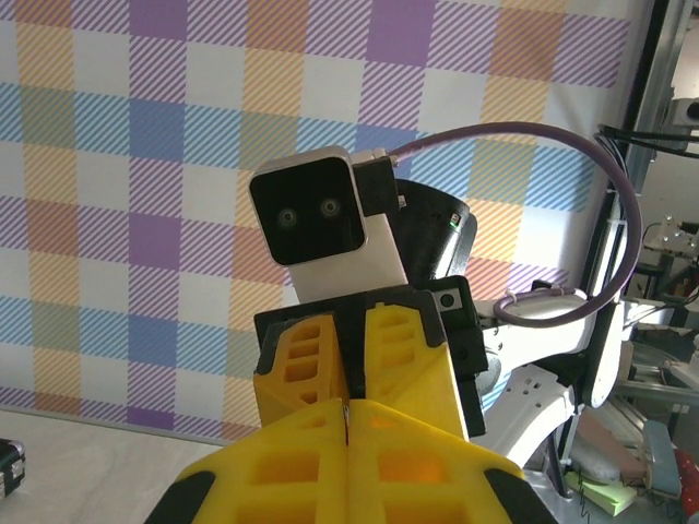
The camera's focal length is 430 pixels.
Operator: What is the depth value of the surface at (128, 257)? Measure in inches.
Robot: Depth: 27.9 inches.
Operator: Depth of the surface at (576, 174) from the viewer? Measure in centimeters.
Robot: 62.0 centimeters.
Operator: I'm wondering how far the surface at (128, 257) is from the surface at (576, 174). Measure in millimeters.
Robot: About 713 millimeters.
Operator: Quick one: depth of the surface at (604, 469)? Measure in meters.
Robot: Looks like 0.656 meters.
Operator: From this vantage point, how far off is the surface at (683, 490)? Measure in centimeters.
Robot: It's 65.1 centimeters away.
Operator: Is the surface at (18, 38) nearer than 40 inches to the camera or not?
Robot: Yes.
